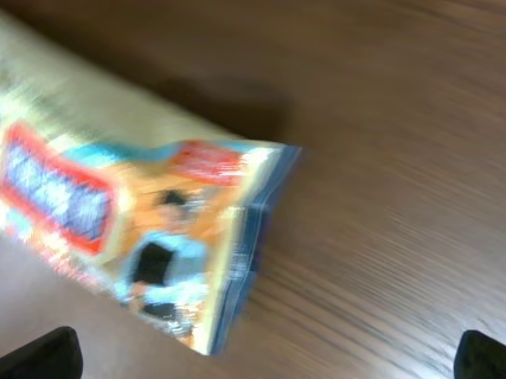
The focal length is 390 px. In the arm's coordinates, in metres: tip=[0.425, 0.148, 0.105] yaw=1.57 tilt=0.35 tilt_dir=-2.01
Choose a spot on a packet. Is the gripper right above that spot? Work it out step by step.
Packet: at (97, 174)
Where the gripper would land: (336, 218)
Gap right in the image ≈ -0.113 m
Gap up in the image ≈ 0.022 m
Image right, in the arm's axes = (cos(yaw), sin(yaw)) = (cos(1.57), sin(1.57)) = (0.001, 1.000)
Image up, in the arm's axes = (-sin(yaw), cos(yaw)) = (-1.000, 0.001)
Move = gap right × image right + gap up × image up = -0.113 × (0.001, 1.000) + 0.022 × (-1.000, 0.001) = (-0.022, -0.113) m
Goal = tip + move = (0.425, 0.148) + (-0.022, -0.113) = (0.403, 0.035) m
Distance to move = √((-0.022)² + (-0.113)²) = 0.115 m
Lined up (within 0.02 m)? 0.115 ≥ 0.02, so no
